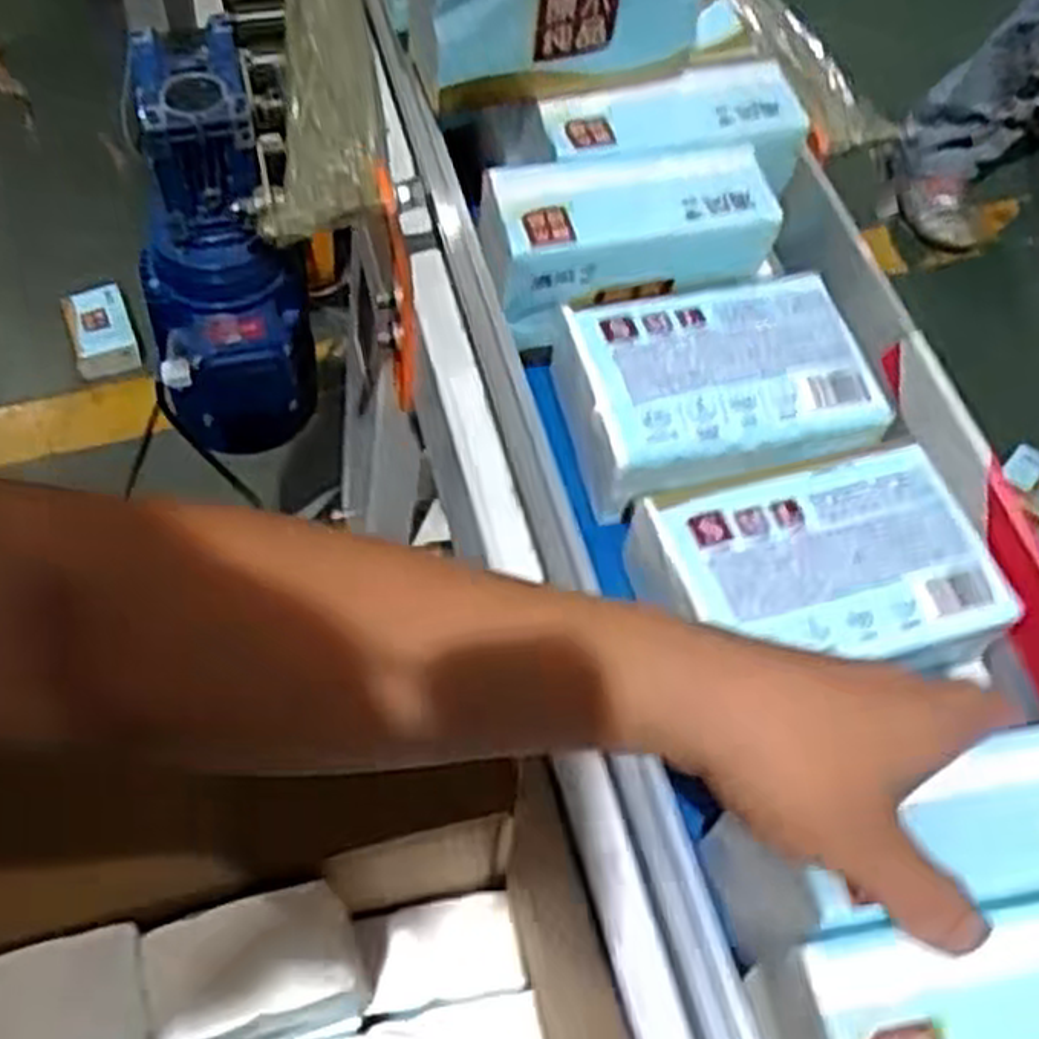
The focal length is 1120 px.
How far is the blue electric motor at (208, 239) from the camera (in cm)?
83.7
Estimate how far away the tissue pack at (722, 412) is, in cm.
48.4
